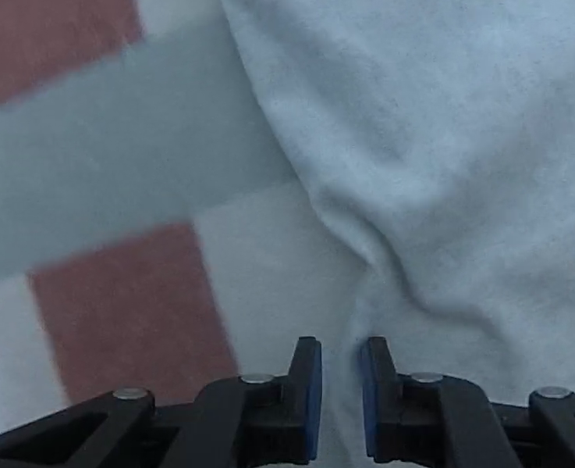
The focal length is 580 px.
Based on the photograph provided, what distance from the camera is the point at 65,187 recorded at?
8.02 inches

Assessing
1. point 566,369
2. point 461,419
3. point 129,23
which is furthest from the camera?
point 129,23

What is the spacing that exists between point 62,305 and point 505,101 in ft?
0.543

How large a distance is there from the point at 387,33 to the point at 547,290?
0.297 feet

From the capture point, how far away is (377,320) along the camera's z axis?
170mm

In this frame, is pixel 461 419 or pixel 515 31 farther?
pixel 515 31

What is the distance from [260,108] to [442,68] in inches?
2.43

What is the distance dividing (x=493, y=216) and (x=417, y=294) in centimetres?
3.2

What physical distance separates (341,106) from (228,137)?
0.042m

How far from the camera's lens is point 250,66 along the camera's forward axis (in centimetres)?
18.3

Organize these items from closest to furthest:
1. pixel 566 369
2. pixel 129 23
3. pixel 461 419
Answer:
pixel 461 419 → pixel 566 369 → pixel 129 23

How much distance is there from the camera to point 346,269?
184 millimetres

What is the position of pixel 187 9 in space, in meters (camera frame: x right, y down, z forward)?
(-0.037, -0.079, 0.196)

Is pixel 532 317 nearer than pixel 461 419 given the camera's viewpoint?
No

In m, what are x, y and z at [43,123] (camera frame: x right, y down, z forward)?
(-0.092, -0.041, 0.205)

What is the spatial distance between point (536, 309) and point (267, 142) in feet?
0.330

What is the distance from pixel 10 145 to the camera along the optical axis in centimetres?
20.8

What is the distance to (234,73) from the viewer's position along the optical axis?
0.637 ft

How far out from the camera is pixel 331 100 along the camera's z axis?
0.573ft

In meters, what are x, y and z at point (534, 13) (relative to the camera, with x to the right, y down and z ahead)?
(0.074, -0.068, 0.159)

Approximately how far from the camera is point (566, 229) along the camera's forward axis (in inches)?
6.18

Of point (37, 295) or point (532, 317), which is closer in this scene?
point (532, 317)

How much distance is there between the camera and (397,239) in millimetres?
168
